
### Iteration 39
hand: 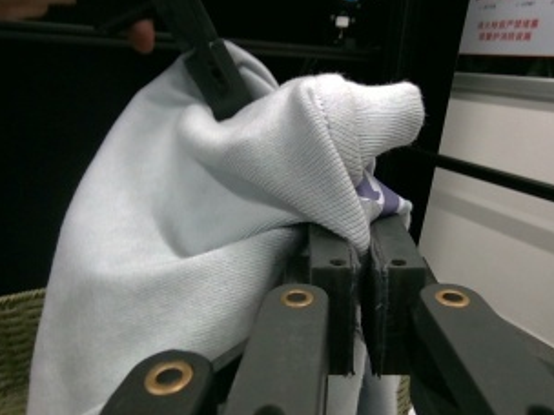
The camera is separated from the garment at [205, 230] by 0.111 m.
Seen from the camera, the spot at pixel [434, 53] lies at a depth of 1.367 m.
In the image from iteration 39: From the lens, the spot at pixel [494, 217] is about 1.482 m away.
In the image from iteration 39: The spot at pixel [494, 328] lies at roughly 0.060 m from the camera.

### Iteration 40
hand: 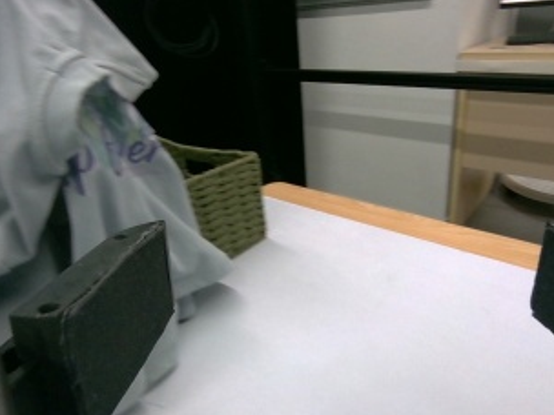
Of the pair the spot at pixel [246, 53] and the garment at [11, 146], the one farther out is the spot at pixel [246, 53].
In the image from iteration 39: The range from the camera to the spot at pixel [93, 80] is 0.814 m.

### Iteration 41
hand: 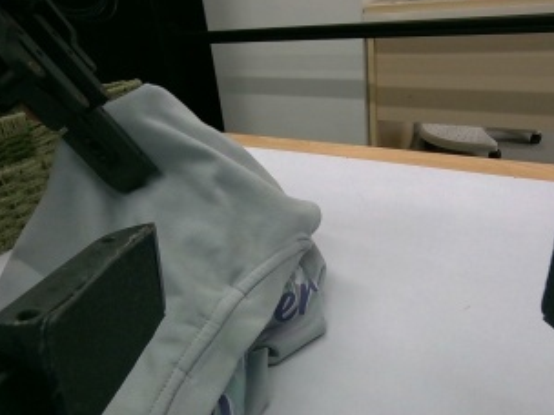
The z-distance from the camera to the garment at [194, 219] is 0.218 m.
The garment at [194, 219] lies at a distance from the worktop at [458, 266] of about 0.202 m.
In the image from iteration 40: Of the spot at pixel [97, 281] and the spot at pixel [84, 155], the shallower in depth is the spot at pixel [97, 281].
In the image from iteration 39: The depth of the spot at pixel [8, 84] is 0.754 m.
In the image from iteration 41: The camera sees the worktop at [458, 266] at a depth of 0.292 m.
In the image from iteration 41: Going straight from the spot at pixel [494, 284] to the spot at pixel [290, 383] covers 0.161 m.
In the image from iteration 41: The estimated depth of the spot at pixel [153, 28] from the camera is 1.519 m.
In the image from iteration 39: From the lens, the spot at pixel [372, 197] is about 0.101 m away.
